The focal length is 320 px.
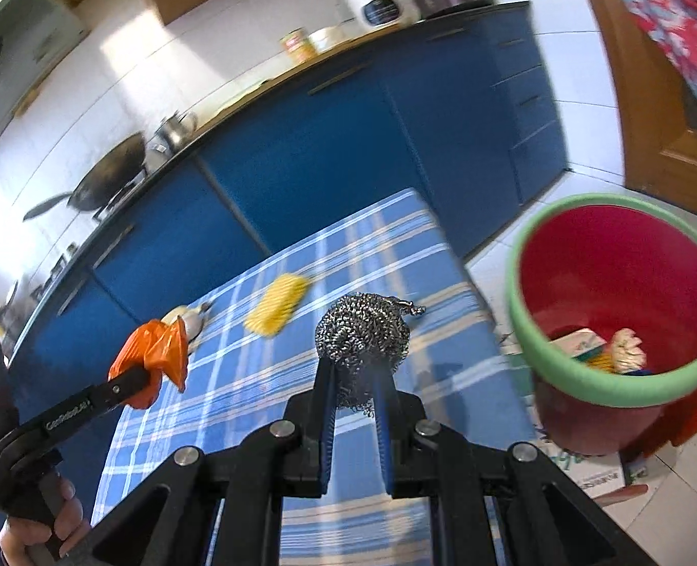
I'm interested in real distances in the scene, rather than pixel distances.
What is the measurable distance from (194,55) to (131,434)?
1.195 m

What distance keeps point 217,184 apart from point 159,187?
5.41 inches

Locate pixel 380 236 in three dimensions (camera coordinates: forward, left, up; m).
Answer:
(0.388, -0.039, 0.058)

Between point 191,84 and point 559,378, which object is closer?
point 559,378

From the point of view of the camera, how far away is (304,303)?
14.19 inches

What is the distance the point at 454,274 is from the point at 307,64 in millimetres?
612

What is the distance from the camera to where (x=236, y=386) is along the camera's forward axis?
0.314 m

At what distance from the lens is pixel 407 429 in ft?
0.246

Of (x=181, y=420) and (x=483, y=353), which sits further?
(x=181, y=420)

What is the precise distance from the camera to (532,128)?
926 mm

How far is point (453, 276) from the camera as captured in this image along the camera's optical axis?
0.276 m

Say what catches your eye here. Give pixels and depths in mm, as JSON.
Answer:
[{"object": "steel-wool scourer", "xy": [364, 327], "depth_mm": 144}, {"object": "red bin", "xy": [613, 394], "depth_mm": 142}]

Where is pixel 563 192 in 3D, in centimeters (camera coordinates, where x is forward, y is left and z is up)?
(104.3, -88.5, 37.9)

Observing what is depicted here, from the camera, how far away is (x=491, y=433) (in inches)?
6.37

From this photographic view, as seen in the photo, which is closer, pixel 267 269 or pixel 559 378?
pixel 559 378

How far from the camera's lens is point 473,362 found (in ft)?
0.672

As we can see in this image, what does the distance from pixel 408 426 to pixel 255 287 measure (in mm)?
409

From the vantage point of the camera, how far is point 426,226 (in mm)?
355
